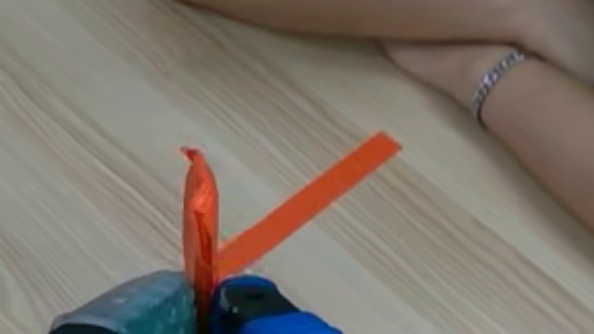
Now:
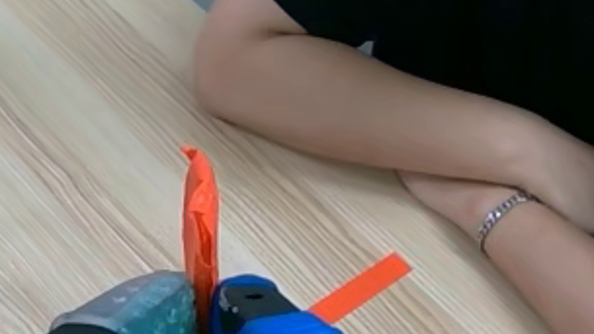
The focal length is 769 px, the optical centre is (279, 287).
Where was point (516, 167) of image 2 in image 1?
[512, 21]
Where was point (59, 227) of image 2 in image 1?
[5, 133]
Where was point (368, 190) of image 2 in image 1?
[348, 65]
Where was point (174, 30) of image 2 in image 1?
out of view
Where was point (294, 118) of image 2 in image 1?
out of view
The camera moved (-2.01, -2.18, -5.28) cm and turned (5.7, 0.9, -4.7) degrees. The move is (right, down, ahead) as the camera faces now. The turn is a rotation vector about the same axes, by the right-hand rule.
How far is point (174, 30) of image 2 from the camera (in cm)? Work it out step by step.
Same point in image 1: out of view, so can't triangulate
Estimated depth ≈ 69.7 cm
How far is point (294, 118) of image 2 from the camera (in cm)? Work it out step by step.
Same point in image 1: out of view, so can't triangulate
Estimated depth ≈ 58.6 cm
